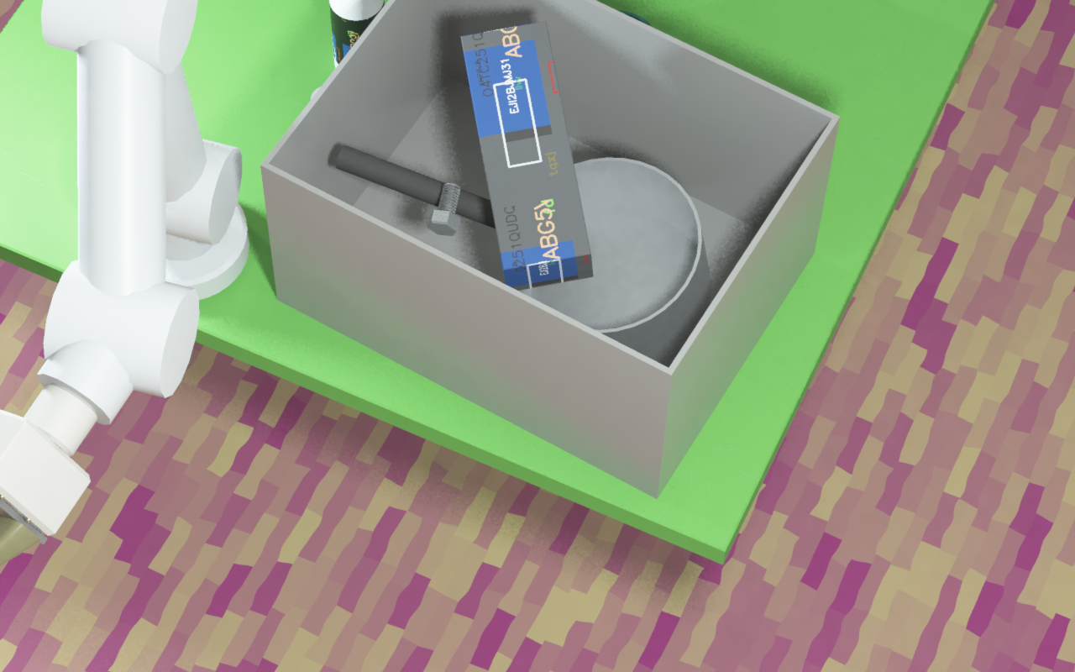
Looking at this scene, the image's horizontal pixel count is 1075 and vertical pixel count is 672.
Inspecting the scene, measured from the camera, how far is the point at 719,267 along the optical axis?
2552 millimetres

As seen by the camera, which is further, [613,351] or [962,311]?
[962,311]

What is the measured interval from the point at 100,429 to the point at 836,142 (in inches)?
41.53

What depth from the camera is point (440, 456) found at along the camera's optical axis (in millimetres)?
3237

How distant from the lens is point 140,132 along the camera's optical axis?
2.161 meters

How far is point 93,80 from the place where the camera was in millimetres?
2157

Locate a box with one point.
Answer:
(527, 156)

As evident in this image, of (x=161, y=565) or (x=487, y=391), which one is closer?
(x=487, y=391)

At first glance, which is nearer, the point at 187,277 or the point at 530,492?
the point at 187,277

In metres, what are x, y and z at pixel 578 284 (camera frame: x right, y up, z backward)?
(0.036, 0.046, -2.461)

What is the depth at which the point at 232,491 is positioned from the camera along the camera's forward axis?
3.209m

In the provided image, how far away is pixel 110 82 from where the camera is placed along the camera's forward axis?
2152 mm

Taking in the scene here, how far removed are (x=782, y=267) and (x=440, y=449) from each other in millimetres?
876

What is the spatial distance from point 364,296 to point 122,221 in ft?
1.060

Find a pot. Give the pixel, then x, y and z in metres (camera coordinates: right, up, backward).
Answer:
[626,245], at (0.080, 0.081, -2.469)

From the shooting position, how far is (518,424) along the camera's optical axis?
2463 millimetres

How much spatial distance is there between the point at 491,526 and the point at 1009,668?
2.005 ft

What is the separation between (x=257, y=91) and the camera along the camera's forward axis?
8.693ft

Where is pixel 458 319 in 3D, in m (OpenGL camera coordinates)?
(-0.068, 0.014, -2.367)
